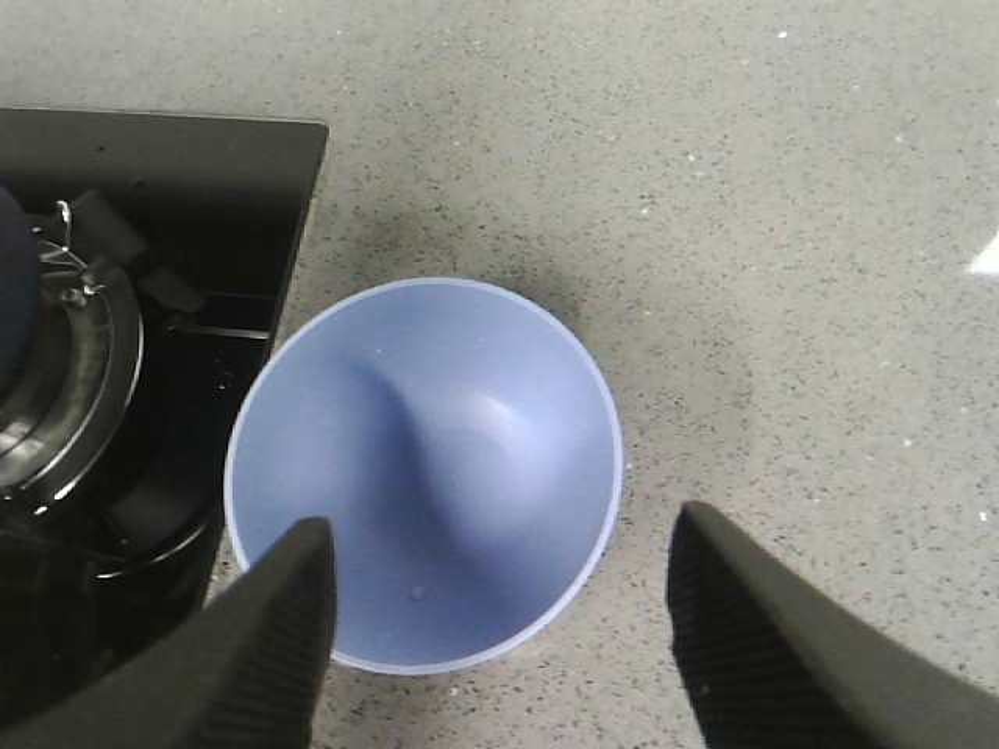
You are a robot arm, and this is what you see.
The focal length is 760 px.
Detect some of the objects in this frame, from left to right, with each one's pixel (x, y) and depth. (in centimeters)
- black stove: [164, 247]; 41.6 cm
- blue bowl: [461, 448]; 34.7 cm

